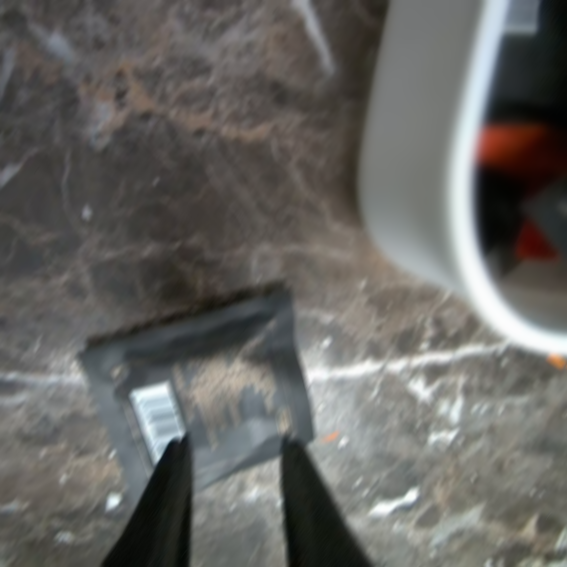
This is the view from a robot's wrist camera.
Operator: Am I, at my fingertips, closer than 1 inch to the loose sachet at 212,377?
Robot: Nope
